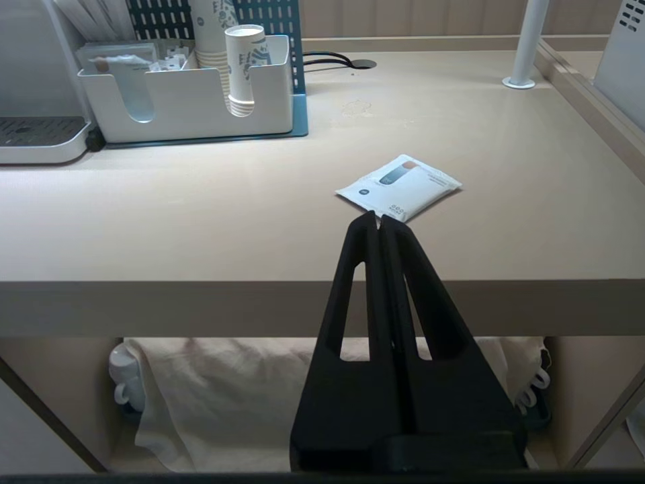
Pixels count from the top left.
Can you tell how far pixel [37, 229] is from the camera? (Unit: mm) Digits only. 517
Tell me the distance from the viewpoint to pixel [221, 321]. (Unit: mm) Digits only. 476
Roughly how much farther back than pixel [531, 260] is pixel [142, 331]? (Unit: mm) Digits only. 66
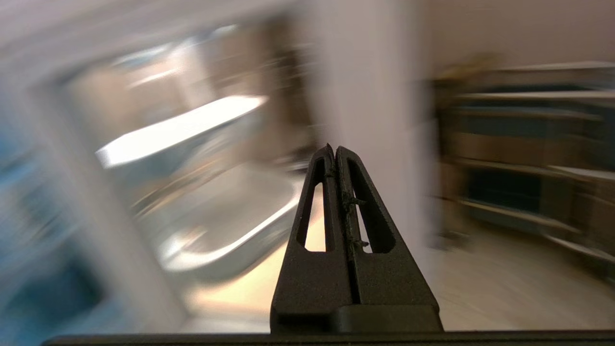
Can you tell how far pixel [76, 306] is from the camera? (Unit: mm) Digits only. 498
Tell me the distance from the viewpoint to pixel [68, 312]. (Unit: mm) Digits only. 488
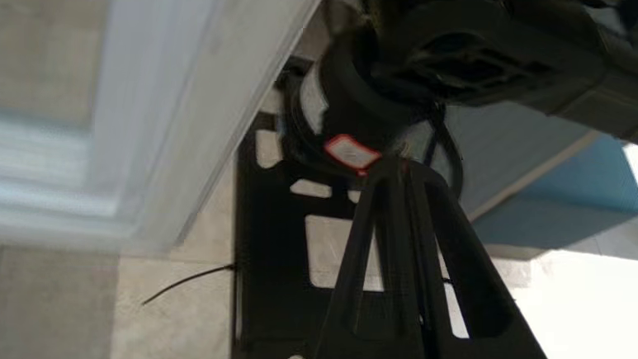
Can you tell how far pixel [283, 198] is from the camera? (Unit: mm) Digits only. 416
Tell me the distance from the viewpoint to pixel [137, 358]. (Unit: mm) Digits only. 1208
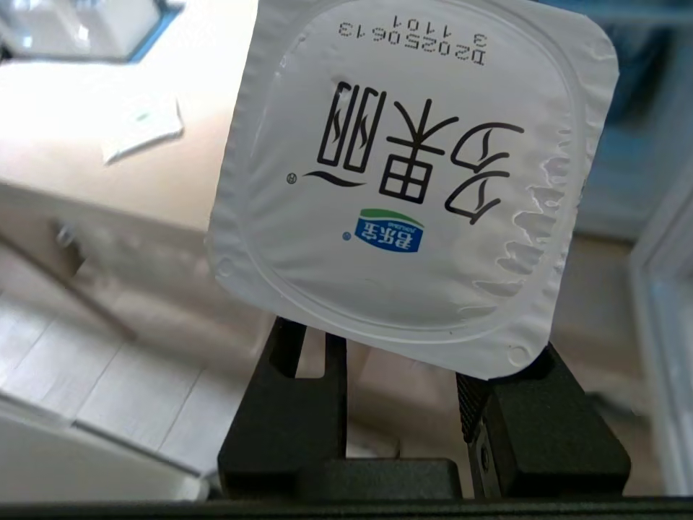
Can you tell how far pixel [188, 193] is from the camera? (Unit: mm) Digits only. 674
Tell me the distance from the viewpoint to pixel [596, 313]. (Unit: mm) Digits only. 464
